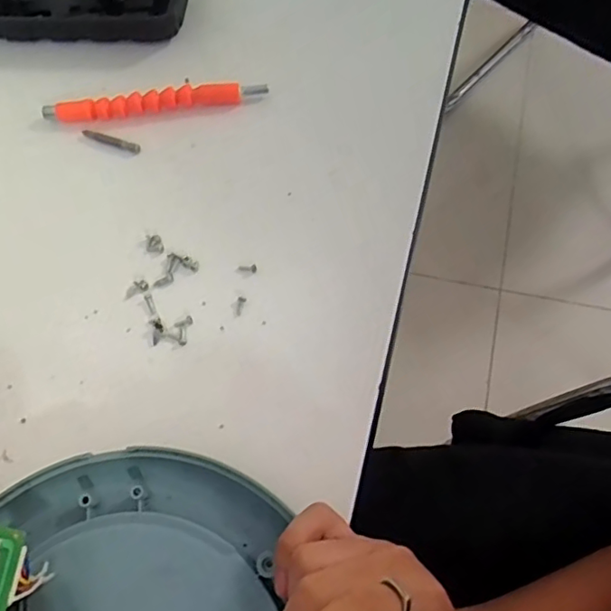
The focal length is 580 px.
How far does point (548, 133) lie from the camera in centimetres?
110.0

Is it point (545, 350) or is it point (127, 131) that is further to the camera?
point (545, 350)

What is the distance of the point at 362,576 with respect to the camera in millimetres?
252

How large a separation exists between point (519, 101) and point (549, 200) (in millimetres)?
227

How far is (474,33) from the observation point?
4.329 ft

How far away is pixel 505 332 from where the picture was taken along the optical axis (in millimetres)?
1090

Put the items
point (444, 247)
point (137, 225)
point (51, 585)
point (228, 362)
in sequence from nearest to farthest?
point (51, 585) → point (228, 362) → point (137, 225) → point (444, 247)

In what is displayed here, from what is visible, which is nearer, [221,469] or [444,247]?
[221,469]

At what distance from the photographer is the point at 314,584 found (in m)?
0.25

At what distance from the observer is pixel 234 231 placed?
0.39 meters

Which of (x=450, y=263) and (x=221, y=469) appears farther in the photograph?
(x=450, y=263)

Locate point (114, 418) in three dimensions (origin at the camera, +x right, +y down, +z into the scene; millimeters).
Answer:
(-117, 69, 354)

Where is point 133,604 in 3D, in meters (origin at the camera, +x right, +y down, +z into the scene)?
(-0.087, 0.150, 0.291)

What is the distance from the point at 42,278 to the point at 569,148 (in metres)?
0.99

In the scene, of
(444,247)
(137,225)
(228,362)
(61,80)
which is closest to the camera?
(228,362)

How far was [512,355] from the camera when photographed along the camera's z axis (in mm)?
1094

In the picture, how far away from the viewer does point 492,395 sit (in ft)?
3.46

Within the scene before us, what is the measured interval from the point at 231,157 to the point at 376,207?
0.11 meters

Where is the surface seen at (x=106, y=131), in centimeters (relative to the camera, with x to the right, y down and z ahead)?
(-14.8, -12.9, 43.0)

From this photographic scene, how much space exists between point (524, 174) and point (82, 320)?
3.480ft

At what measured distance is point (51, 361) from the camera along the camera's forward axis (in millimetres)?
367

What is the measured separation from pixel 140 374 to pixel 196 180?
0.469 ft

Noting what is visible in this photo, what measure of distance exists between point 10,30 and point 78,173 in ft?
0.50
